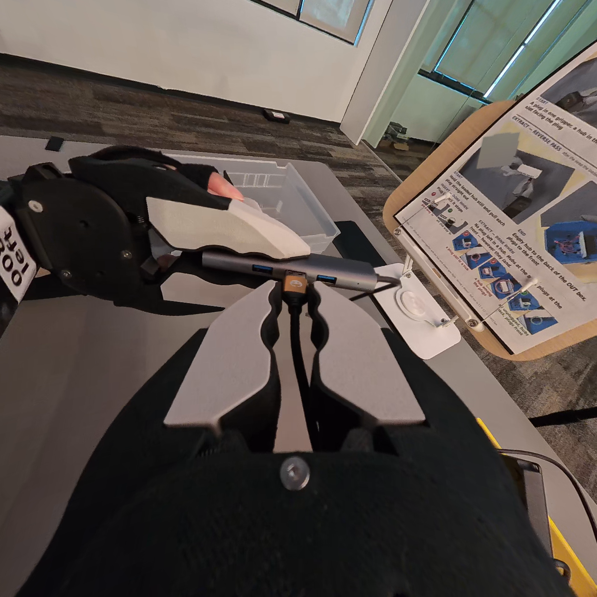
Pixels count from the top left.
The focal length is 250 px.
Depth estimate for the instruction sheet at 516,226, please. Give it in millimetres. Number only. 352
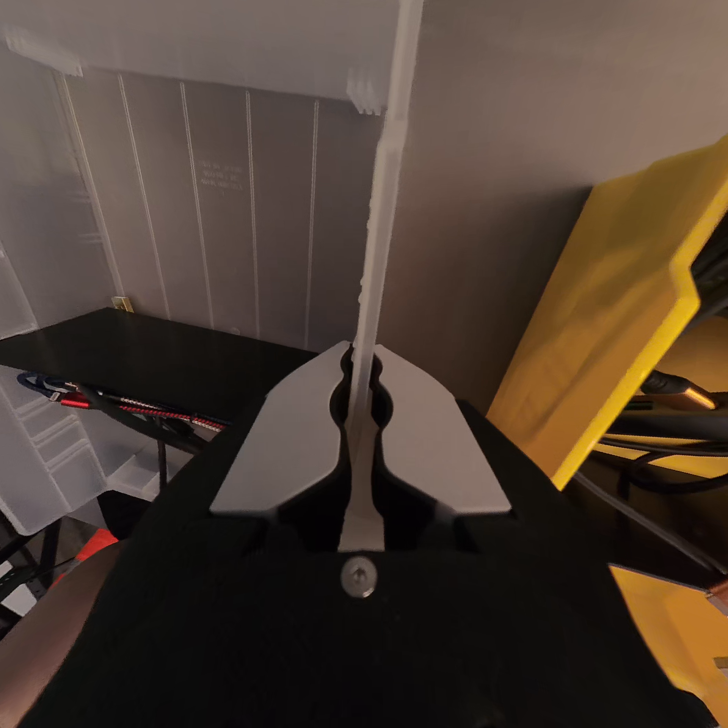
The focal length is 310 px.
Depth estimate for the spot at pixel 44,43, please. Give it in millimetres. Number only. 137
